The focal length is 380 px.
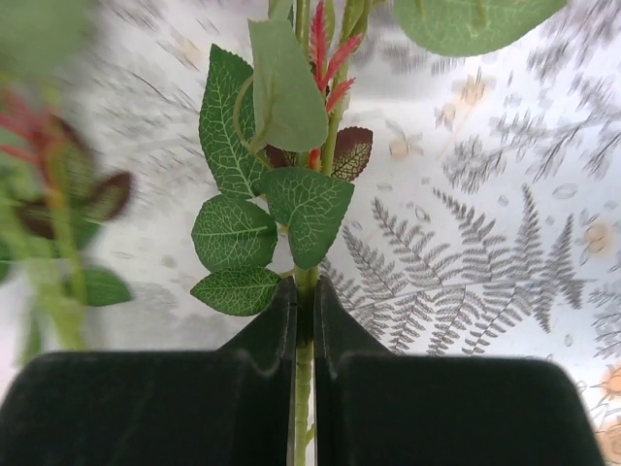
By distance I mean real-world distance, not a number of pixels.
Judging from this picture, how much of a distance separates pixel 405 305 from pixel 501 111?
0.10m

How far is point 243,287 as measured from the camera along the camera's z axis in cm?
13.4

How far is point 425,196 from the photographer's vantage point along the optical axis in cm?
18.4

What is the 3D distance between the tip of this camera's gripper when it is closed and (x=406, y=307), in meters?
0.07

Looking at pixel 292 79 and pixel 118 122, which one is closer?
pixel 292 79

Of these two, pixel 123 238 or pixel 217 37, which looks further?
pixel 123 238

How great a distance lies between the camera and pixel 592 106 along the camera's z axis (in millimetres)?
173

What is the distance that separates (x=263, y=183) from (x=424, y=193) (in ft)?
0.31

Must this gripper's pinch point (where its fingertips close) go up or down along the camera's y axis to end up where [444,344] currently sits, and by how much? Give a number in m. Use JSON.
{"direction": "down", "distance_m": 0.037}

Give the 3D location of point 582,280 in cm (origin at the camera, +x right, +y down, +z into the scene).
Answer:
(13.7, 2.2, 19.0)

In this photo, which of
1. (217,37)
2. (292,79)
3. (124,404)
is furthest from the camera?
(217,37)

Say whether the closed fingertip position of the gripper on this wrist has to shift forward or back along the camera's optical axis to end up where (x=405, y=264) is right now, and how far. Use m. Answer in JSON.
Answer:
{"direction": "forward", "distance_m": 0.042}

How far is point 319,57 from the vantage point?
11.4 cm

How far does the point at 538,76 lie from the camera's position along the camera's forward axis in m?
0.17

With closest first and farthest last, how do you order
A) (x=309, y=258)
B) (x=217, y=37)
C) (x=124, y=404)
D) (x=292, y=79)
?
(x=124, y=404) → (x=292, y=79) → (x=309, y=258) → (x=217, y=37)

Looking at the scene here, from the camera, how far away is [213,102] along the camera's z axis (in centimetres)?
12.6

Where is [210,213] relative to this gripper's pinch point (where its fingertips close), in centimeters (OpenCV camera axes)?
(-3.5, -2.8, -1.3)

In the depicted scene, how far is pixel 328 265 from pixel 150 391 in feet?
0.53

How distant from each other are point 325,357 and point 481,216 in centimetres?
14.1

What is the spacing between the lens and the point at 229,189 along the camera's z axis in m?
0.13

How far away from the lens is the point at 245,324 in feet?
0.66

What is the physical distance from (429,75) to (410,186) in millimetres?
51

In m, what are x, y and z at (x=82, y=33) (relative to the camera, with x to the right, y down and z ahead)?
(-0.105, -0.094, 0.173)

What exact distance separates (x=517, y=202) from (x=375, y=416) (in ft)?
0.60

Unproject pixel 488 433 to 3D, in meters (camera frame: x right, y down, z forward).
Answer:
(0.014, 0.016, 0.030)

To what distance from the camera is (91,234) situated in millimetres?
190

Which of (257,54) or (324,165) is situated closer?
(257,54)
